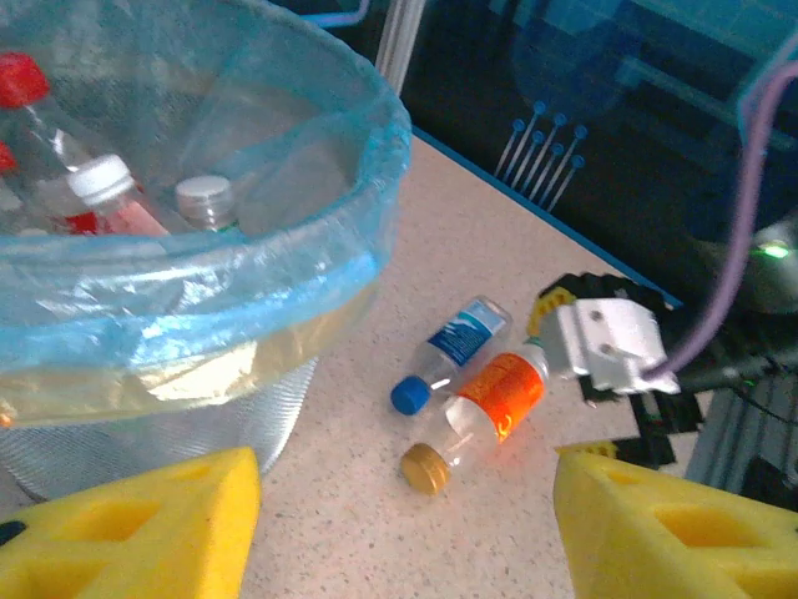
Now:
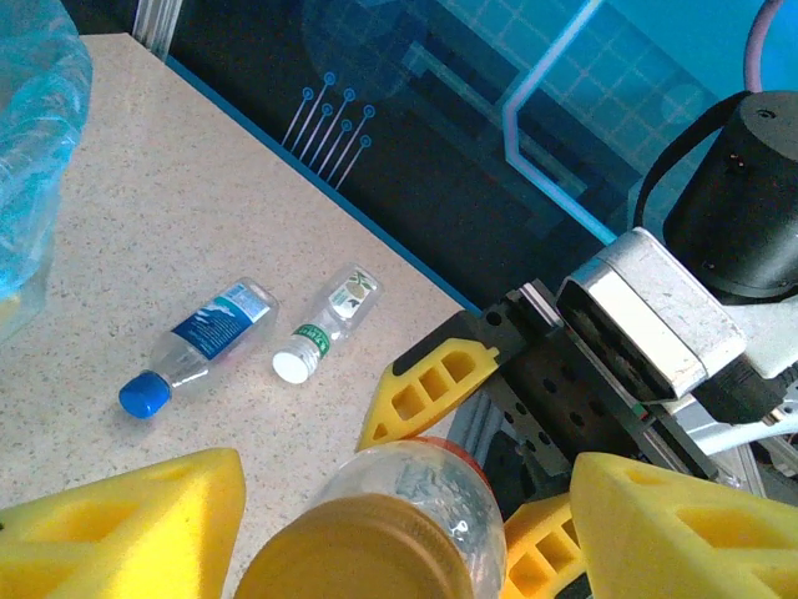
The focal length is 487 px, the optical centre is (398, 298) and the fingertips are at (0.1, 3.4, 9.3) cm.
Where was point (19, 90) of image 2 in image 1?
[370, 138]
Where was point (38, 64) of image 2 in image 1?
[374, 121]
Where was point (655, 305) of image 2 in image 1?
out of view
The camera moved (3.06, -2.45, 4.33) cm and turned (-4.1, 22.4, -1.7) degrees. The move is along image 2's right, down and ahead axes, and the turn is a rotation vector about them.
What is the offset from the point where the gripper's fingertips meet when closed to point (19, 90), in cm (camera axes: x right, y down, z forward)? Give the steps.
Same point in image 1: (370, 138)
Lens distortion: small
Corrected for the turn = (370, 138) rotated by (4.1, -22.4, 1.7) degrees = (166, 74)
Disparity in x = 166 - 19 = 147 px
Pixels from centre = 166 - 398 = -232 px
Depth = (focal length * move right - pixels from centre * move ahead) / disparity = (487 * 3.06 - (-232) * 4.33) / 147 = (1490.22 - (-1004.56)) / 147 = 2494.78 / 147 = 17.0 cm
Right of the camera ~ -13.4 cm
Down from the camera ~ -7.3 cm
From the fingertips = (right, down, depth) - fingertips = (-13.4, -7.3, 17.0) - (0.1, 3.4, 9.3) = (-13.5, -10.7, 7.7) cm
Between the fingers? no
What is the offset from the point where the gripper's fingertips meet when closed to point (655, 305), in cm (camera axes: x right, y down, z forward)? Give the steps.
Same point in image 1: out of view, so can't triangulate
Depth by eye ~ 12.5 cm
Right of the camera = (x - centre x) * depth / focal length = (655 - 398) * 12.5 / 487 = 6.6 cm
Down from the camera = (y - centre y) * depth / focal length = (305 - 298) * 12.5 / 487 = 0.2 cm
From the fingertips = (right, down, depth) - fingertips = (6.6, 0.2, 12.5) - (0.1, 3.4, 9.3) = (6.5, -3.2, 3.2) cm
Between the fingers? no
